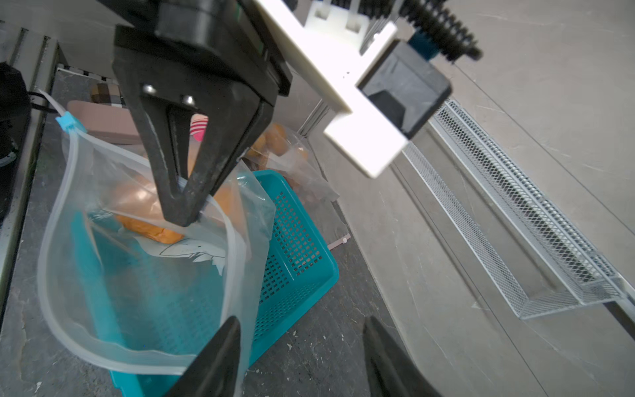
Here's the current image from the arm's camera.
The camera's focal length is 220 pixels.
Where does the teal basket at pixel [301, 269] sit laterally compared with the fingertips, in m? That's 0.014 m to the left.
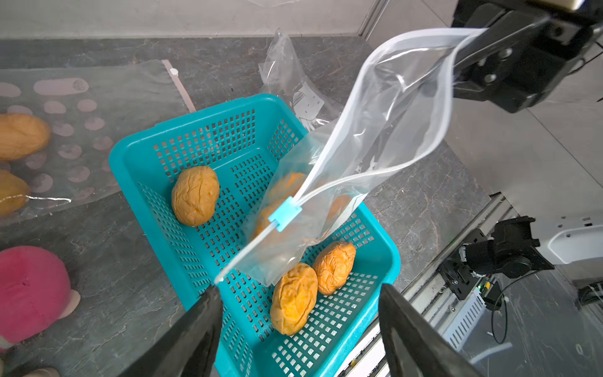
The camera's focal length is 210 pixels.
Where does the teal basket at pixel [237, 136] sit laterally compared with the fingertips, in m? That's 0.116 m to the left.
